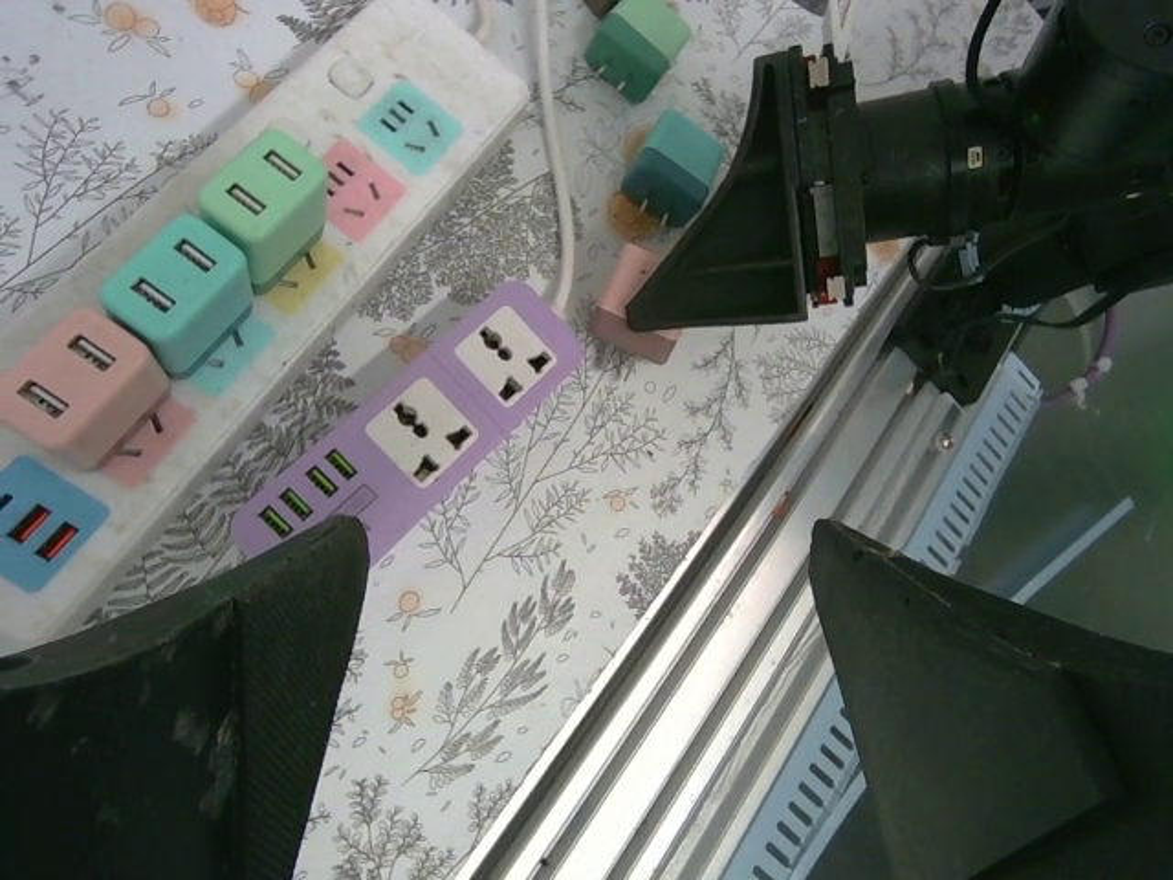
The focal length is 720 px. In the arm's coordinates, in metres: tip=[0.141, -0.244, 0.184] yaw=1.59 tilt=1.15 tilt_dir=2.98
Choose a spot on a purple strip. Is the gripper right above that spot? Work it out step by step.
Purple strip: pixel (431, 422)
Going straight down, the gripper lands at: (436, 577)
Gap right in the image ≈ -0.011 m
Gap up in the image ≈ 0.059 m
Image right, in the arm's axes = (cos(yaw), sin(yaw)) = (cos(1.59), sin(1.59)) = (-0.019, 1.000)
Image up, in the arm's axes = (-sin(yaw), cos(yaw)) = (-1.000, -0.019)
Move = gap right × image right + gap up × image up = -0.011 × (-0.019, 1.000) + 0.059 × (-1.000, -0.019) = (-0.059, -0.012) m
Target = tip + move = (0.141, -0.244) + (-0.059, -0.012) = (0.082, -0.256) m
Distance to move = √((-0.059)² + (-0.012)²) = 0.060 m
Lined up (within 0.02 m)? 0.060 ≥ 0.02, so no
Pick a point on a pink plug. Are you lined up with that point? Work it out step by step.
Pink plug: pixel (76, 389)
Going straight down, the gripper lands at: (436, 577)
Gap right in the image ≈ -0.120 m
Gap up in the image ≈ 0.045 m
Image right, in the arm's axes = (cos(yaw), sin(yaw)) = (cos(1.59), sin(1.59)) = (-0.019, 1.000)
Image up, in the arm's axes = (-sin(yaw), cos(yaw)) = (-1.000, -0.019)
Move = gap right × image right + gap up × image up = -0.120 × (-0.019, 1.000) + 0.045 × (-1.000, -0.019) = (-0.043, -0.121) m
Target = tip + move = (0.141, -0.244) + (-0.043, -0.121) = (0.098, -0.365) m
Distance to move = √((-0.043)² + (-0.121)²) = 0.128 m
Lined up (within 0.02 m)? 0.128 ≥ 0.02, so no
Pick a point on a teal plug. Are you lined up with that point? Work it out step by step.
Teal plug: pixel (175, 292)
Going straight down, the gripper lands at: (436, 577)
Gap right in the image ≈ -0.100 m
Gap up in the image ≈ 0.079 m
Image right, in the arm's axes = (cos(yaw), sin(yaw)) = (cos(1.59), sin(1.59)) = (-0.019, 1.000)
Image up, in the arm's axes = (-sin(yaw), cos(yaw)) = (-1.000, -0.019)
Move = gap right × image right + gap up × image up = -0.100 × (-0.019, 1.000) + 0.079 × (-1.000, -0.019) = (-0.077, -0.102) m
Target = tip + move = (0.141, -0.244) + (-0.077, -0.102) = (0.064, -0.346) m
Distance to move = √((-0.077)² + (-0.102)²) = 0.128 m
Lined up (within 0.02 m)? 0.128 ≥ 0.02, so no
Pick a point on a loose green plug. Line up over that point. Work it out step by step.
Loose green plug: pixel (636, 43)
Going straight down, the gripper lands at: (436, 577)
Gap right in the image ≈ 0.082 m
Gap up in the image ≈ 0.273 m
Image right, in the arm's axes = (cos(yaw), sin(yaw)) = (cos(1.59), sin(1.59)) = (-0.019, 1.000)
Image up, in the arm's axes = (-sin(yaw), cos(yaw)) = (-1.000, -0.019)
Move = gap right × image right + gap up × image up = 0.082 × (-0.019, 1.000) + 0.273 × (-1.000, -0.019) = (-0.275, 0.077) m
Target = tip + move = (0.141, -0.244) + (-0.275, 0.077) = (-0.134, -0.167) m
Distance to move = √((-0.275)² + 0.077²) = 0.286 m
Already lined up (within 0.02 m)? 0.286 ≥ 0.02, so no
